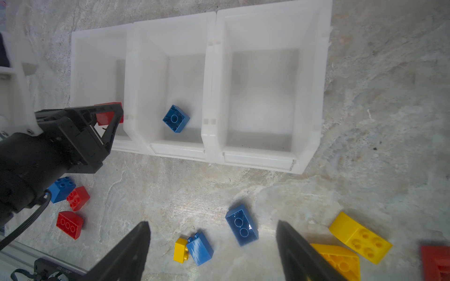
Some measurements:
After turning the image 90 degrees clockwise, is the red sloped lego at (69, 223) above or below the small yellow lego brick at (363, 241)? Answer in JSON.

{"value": "above"}

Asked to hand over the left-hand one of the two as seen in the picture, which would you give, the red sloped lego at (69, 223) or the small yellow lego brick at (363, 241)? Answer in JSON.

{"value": "the red sloped lego"}

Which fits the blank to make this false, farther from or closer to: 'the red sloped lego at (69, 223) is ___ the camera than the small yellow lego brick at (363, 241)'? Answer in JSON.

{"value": "closer to"}

